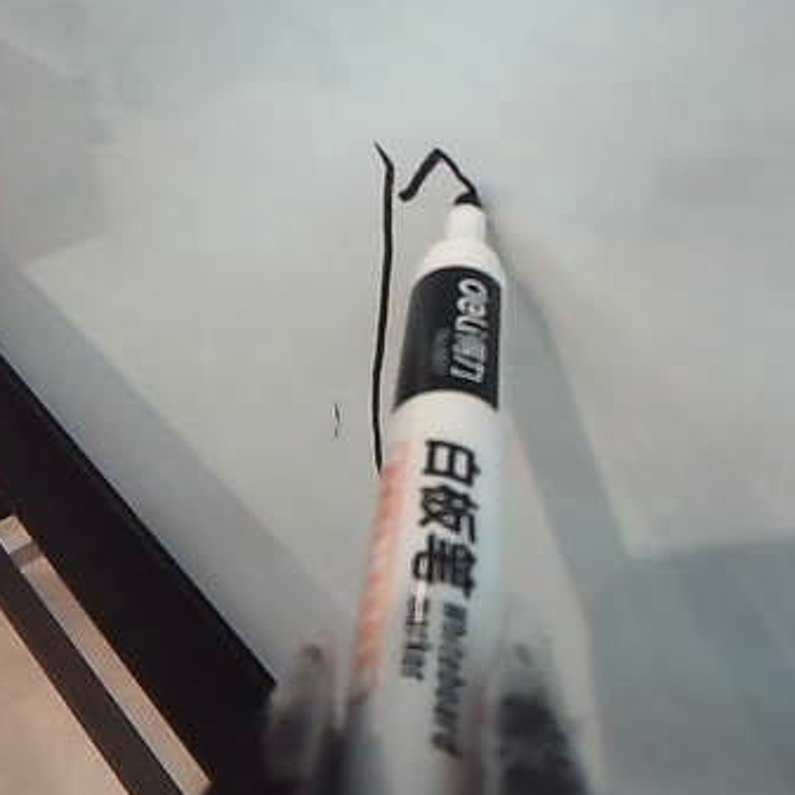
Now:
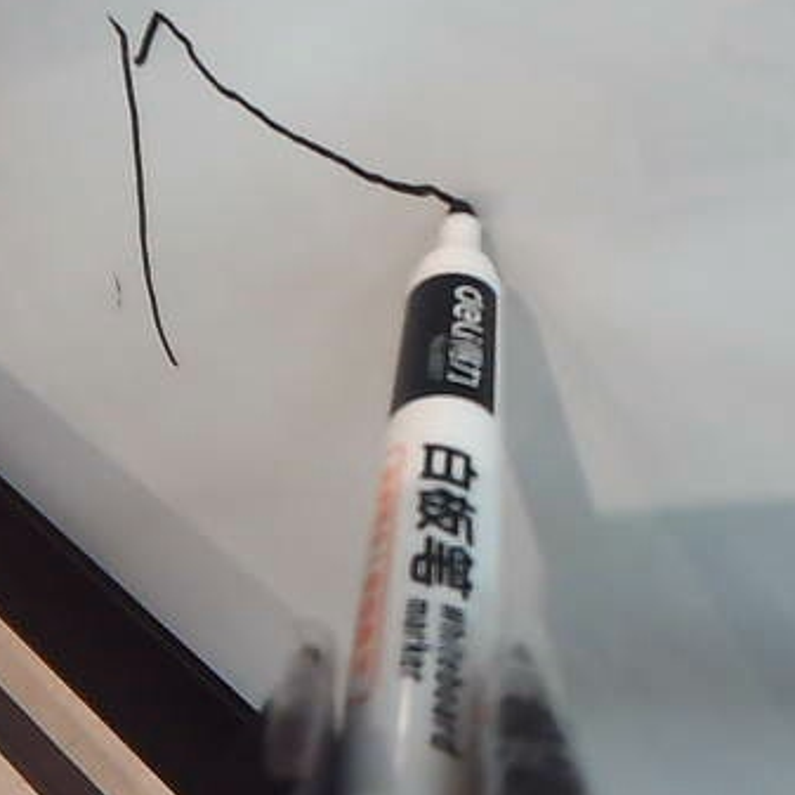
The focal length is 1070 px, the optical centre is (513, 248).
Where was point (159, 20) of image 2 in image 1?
[439, 158]
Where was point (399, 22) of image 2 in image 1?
[779, 217]
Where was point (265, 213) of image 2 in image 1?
[538, 385]
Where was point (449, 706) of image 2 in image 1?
on the gripper
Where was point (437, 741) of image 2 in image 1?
on the gripper
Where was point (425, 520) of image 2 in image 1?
on the gripper
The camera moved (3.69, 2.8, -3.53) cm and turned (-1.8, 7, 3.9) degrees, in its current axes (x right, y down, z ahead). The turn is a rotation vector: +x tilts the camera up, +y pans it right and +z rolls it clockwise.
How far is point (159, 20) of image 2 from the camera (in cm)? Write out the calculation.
In image 1: (439, 158)
Lens distortion: small
Without the rotation = (439, 158) rotated by (1.8, -7, -3.9) degrees = (298, 132)
Disparity in x = 298 − 159 = 139 px
Pixels from centre = 298 − 513 = -215 px
Depth = (focal length × move right − pixels from centre × move ahead) / disparity = (1070 × 3.69 − (-215) × (-3.53)) / 139 = (3948.3 − 758.95) / 139 = 3189.35 / 139 = 22.9 cm
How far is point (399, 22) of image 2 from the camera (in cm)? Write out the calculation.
In image 1: (779, 217)
Lens distortion: small
Without the rotation = (779, 217) rotated by (1.8, -7, -3.9) degrees = (640, 171)
Disparity in x = 640 − 399 = 241 px
Pixels from centre = 640 − 513 = 127 px
Depth = (focal length × move right − pixels from centre × move ahead) / disparity = (1070 × 3.69 − 127 × (-3.53)) / 241 = (3948.3 − (-448.31)) / 241 = 4396.61 / 241 = 18.2 cm
